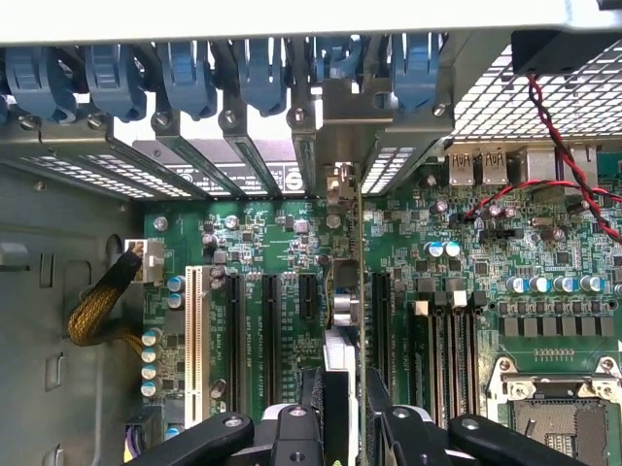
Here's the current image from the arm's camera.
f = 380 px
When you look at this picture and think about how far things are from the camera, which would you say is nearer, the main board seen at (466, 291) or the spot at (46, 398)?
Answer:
spot at (46, 398)
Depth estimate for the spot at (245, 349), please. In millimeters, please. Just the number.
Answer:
216
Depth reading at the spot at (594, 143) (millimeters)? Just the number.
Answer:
186
